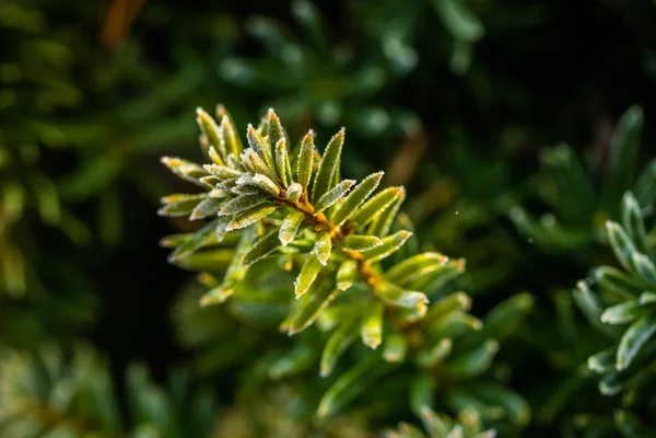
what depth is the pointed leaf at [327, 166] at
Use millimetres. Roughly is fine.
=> The camera sees the pointed leaf at [327, 166] at a depth of 198 mm.
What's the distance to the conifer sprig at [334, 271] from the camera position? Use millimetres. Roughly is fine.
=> Relative to the camera, the conifer sprig at [334, 271] sits at a depth of 211 mm.
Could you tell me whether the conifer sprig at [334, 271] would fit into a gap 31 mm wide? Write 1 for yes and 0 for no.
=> 0
